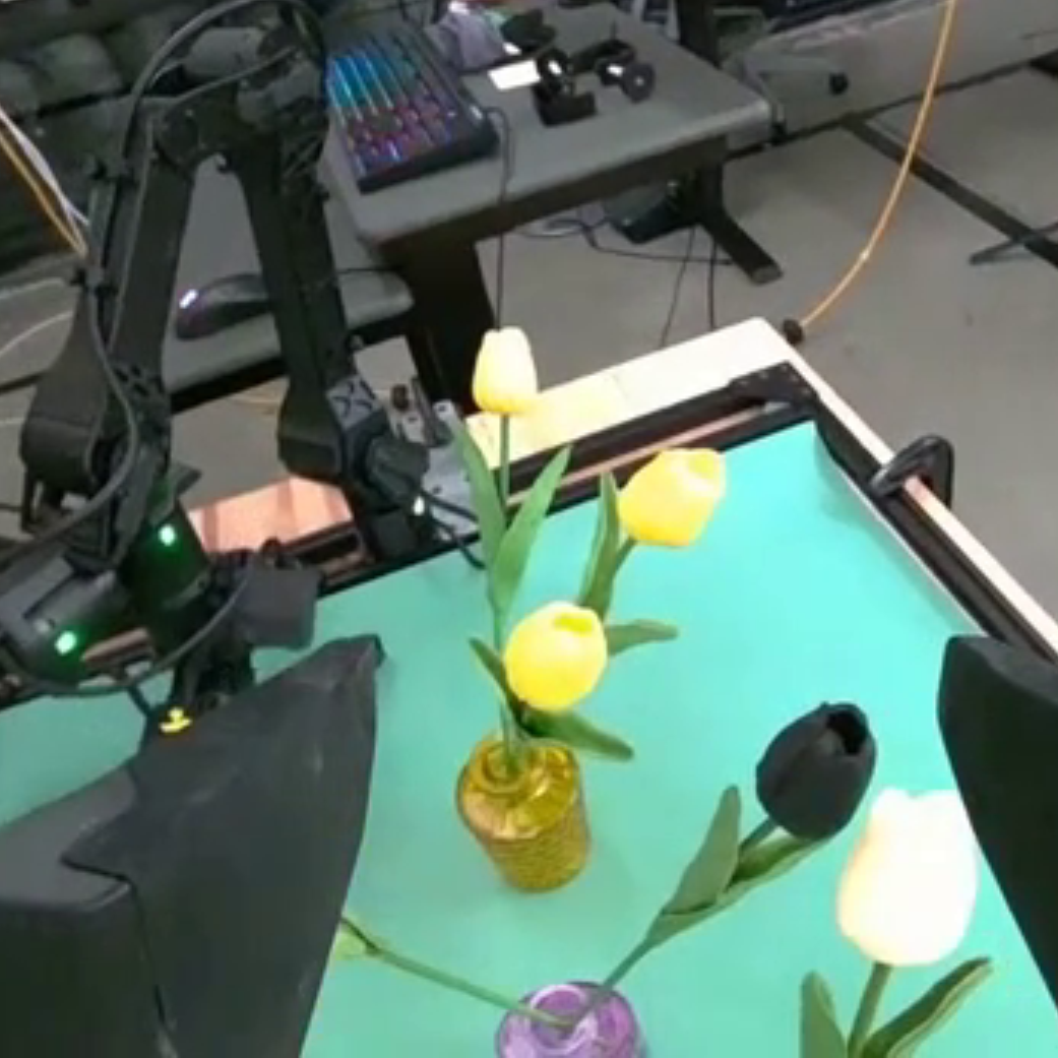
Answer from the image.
Working up from the photo's lower edge, would the yellow flower located at <556, 644> be met later than the green leaf located at <971, 971>?
=> Yes
Seen from the camera, which direction should I sweep my arm to get from the yellow flower located at <556, 644> over to the green leaf located at <971, 971>: left or right?
=> Right
If the robot was trying to centre the green leaf located at <971, 971>, did its aim overshoot to the right?
=> No
